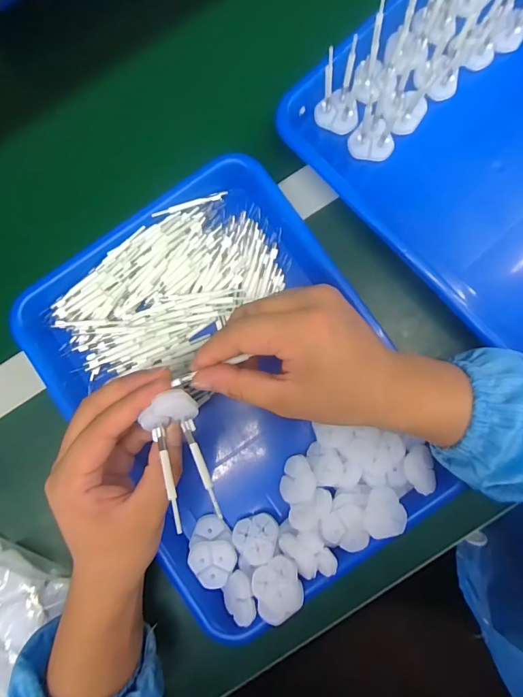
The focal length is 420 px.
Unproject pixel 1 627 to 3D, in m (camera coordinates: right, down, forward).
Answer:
(-0.201, 0.216, 0.326)

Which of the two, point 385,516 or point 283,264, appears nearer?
point 385,516

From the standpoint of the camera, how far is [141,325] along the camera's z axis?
0.351 meters

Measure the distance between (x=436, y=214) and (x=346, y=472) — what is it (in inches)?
9.35

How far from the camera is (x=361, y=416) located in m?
0.263

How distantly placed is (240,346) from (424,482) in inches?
7.41

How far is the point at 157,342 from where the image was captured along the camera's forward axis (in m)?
0.351

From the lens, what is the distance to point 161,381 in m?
0.265

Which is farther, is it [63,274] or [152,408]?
[63,274]

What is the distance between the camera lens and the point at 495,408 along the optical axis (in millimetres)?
268

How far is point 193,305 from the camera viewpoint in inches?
13.89

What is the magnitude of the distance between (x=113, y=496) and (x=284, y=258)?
0.737 ft

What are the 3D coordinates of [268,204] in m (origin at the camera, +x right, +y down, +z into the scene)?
(0.006, -0.121, 0.356)

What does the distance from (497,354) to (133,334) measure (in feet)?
0.902

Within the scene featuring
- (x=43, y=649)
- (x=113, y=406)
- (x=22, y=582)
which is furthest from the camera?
(x=22, y=582)

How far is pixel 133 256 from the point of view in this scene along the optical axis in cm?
34.8

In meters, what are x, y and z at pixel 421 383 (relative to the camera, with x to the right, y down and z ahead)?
(0.103, 0.023, 0.272)

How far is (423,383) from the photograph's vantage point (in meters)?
0.272

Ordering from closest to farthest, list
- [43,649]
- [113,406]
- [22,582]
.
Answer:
[113,406] < [43,649] < [22,582]

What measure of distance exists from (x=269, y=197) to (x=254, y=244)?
0.132 ft

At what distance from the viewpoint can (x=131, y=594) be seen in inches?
11.07

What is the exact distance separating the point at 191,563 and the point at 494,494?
0.232 m

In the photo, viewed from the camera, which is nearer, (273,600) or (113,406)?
(113,406)
